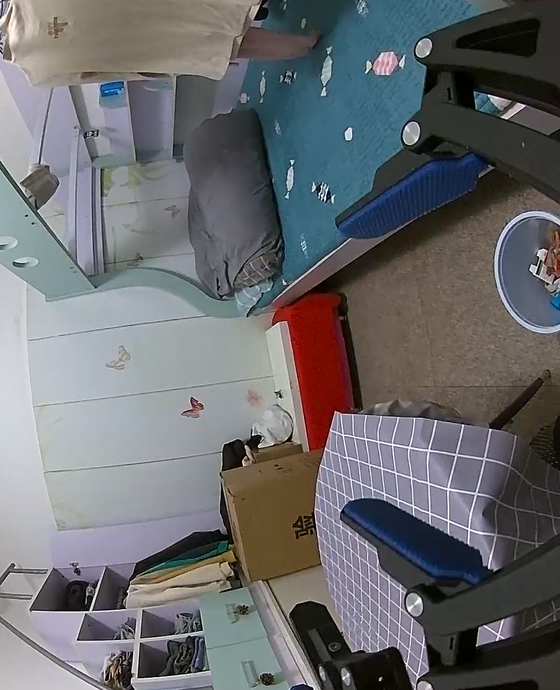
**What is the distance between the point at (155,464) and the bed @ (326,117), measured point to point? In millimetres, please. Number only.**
1885

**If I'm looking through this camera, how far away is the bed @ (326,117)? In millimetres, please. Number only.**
892

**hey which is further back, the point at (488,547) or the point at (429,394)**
point at (429,394)

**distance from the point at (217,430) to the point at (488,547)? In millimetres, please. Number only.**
1816

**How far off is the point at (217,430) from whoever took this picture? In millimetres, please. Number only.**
1946

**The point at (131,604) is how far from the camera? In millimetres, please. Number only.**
1181

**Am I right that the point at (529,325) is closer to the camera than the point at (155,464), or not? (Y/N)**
Y

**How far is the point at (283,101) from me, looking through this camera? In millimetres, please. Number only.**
1149

